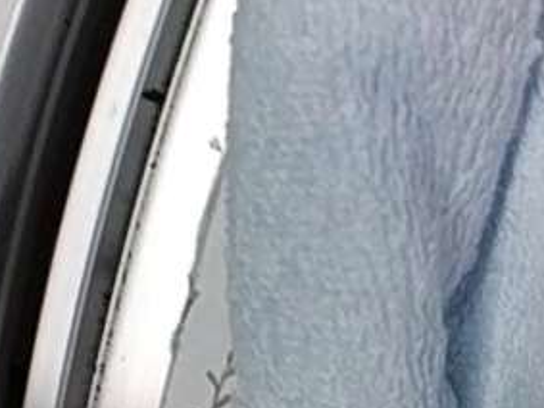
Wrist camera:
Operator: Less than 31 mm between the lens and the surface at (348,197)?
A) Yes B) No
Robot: B
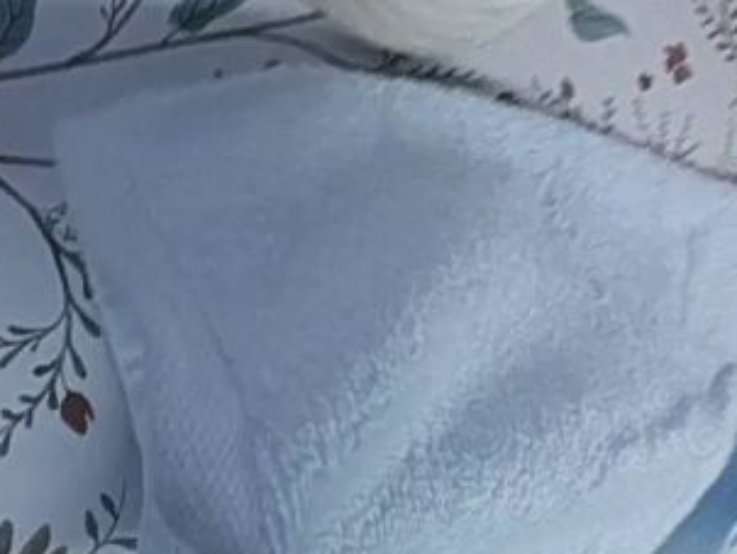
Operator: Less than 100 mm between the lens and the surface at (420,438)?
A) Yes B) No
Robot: B
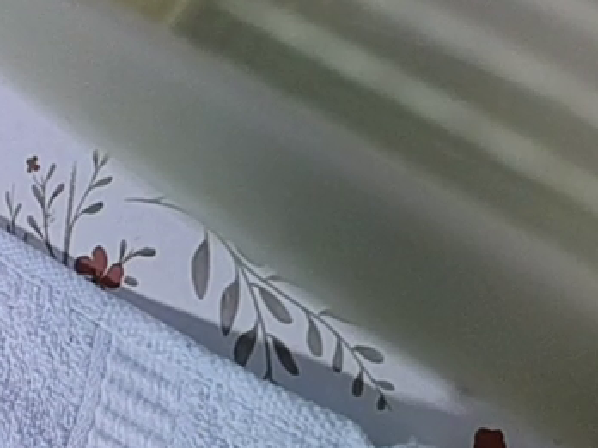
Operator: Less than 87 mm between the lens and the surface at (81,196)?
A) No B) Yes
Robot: A
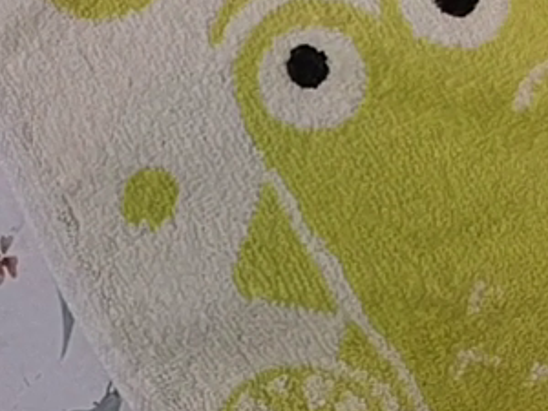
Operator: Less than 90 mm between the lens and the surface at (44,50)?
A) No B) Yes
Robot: A
